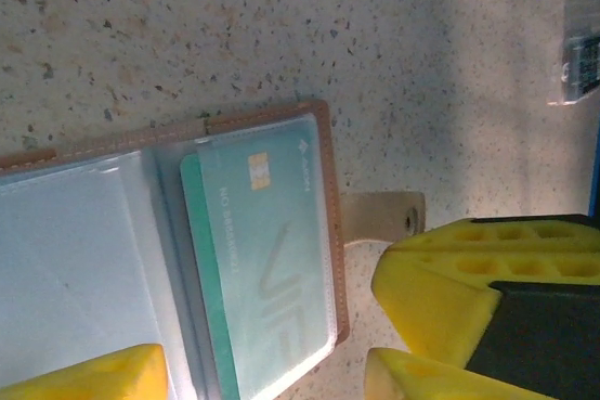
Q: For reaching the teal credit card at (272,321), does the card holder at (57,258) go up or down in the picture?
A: Down.
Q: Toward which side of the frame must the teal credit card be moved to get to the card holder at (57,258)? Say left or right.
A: Left.
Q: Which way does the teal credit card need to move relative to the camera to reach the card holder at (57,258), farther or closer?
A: Closer.
